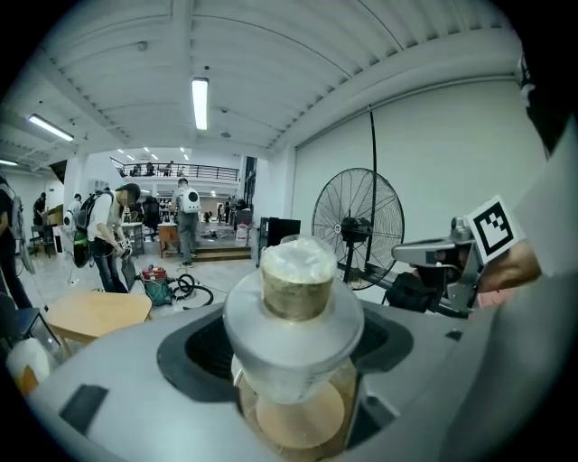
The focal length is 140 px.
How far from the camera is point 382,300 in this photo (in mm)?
1110

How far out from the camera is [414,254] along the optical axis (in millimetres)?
165

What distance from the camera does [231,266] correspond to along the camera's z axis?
2641 mm

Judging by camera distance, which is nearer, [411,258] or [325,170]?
[411,258]

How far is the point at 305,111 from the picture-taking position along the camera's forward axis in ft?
6.160

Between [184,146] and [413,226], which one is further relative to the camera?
[184,146]

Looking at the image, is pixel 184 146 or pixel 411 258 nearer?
pixel 411 258

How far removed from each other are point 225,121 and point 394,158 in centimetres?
293.2

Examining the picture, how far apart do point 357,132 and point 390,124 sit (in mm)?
467

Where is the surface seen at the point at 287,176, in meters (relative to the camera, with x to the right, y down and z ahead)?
(-0.007, -1.152, 2.750)

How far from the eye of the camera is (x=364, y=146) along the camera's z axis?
55.59 inches

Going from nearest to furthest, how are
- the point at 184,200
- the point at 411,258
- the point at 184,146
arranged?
the point at 411,258, the point at 184,200, the point at 184,146

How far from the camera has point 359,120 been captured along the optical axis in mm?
1390

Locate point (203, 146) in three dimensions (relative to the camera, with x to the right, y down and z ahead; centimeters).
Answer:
(-209.3, -210.0, 274.5)

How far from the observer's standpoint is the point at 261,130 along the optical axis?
253.4 cm

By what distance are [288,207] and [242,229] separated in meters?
1.448

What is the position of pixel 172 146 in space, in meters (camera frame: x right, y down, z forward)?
(-2.850, -2.080, 2.414)

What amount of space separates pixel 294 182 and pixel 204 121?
204.2 centimetres

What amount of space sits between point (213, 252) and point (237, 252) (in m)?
0.590

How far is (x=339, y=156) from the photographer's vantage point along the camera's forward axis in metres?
1.780

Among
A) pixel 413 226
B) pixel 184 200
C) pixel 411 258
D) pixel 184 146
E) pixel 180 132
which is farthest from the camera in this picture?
pixel 184 146

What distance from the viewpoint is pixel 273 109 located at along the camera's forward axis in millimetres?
1865

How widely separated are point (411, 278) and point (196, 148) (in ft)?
15.293
